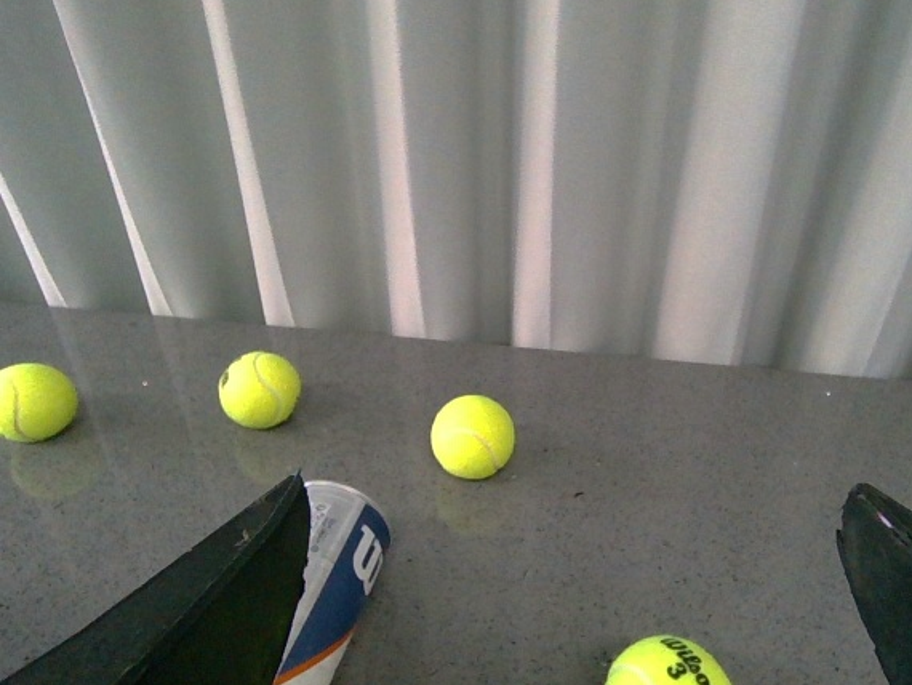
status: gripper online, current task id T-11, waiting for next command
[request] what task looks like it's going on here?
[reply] the gripper seems to be reaching in to pick up something from the grey surface.
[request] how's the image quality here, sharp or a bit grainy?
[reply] a bit grainy
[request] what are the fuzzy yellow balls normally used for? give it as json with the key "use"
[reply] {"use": "playing tennis"}
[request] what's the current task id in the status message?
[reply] T-11
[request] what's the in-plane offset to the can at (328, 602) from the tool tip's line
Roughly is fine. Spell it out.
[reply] Left by eleven centimetres and down by twenty-one centimetres
